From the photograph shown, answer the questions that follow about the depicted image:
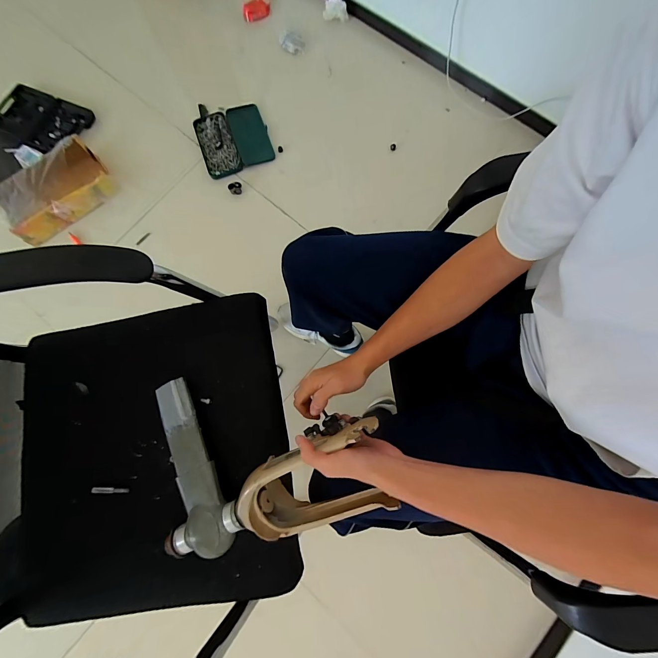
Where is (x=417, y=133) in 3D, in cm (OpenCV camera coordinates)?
(32.0, -70.6, 114.4)

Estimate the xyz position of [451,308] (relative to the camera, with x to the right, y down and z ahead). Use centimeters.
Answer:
(16.1, -2.7, 41.6)

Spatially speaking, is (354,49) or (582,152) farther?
(354,49)

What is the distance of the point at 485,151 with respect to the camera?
1.10m

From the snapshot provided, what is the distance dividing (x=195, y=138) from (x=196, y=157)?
6.0 centimetres

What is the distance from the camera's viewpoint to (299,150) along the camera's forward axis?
112.7 centimetres

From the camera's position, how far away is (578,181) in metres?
0.25

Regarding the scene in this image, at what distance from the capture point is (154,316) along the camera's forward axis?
559 mm

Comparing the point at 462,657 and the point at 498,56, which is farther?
the point at 498,56

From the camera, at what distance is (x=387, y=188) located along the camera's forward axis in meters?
1.16

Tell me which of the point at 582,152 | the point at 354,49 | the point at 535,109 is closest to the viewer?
the point at 582,152

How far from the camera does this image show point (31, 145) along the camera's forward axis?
1076mm

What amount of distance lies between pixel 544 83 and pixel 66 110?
1.59 meters

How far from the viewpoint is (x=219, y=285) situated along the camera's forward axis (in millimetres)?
1221

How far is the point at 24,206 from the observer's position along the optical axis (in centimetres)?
100.8

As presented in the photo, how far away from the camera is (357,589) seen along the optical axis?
0.90 metres

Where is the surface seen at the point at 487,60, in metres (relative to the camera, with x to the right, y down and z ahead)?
(0.514, -0.873, 1.032)

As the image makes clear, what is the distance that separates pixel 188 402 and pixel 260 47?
1290mm

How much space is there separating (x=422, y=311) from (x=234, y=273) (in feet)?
3.14

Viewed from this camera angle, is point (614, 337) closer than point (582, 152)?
No

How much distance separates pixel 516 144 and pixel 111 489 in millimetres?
1441

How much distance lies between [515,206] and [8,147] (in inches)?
60.54

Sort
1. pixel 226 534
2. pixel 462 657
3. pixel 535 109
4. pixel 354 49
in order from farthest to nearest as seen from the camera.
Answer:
pixel 354 49, pixel 535 109, pixel 462 657, pixel 226 534
